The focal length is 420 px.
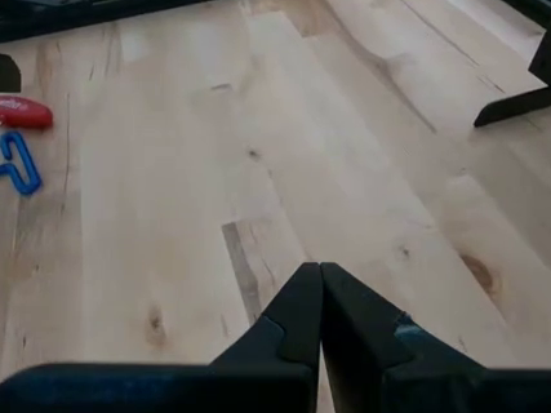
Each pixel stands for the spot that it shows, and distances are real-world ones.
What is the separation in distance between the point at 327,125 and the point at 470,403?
1.003 ft

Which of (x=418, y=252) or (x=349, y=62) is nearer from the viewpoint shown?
(x=418, y=252)

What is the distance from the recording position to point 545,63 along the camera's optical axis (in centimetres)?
31.0

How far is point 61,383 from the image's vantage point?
0.035m

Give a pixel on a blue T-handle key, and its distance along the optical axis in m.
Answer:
(18, 165), 0.325 m

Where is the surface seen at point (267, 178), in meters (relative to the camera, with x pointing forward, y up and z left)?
(0.298, 0.020, 0.005)

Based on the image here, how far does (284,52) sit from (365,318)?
0.372m

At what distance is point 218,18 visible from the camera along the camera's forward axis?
0.456m

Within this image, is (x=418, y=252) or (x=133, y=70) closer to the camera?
(x=418, y=252)

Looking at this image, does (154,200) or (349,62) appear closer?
(154,200)

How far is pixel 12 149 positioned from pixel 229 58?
0.674 feet

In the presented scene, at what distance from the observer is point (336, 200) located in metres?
0.282

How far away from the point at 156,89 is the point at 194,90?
0.117ft

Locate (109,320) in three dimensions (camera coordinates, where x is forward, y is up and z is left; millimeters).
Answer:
(237, -65, 95)

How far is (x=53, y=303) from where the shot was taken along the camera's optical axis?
24.6 cm

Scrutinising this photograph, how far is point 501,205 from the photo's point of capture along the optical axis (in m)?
0.269

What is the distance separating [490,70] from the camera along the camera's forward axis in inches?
14.33

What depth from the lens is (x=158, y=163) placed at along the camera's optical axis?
317 millimetres
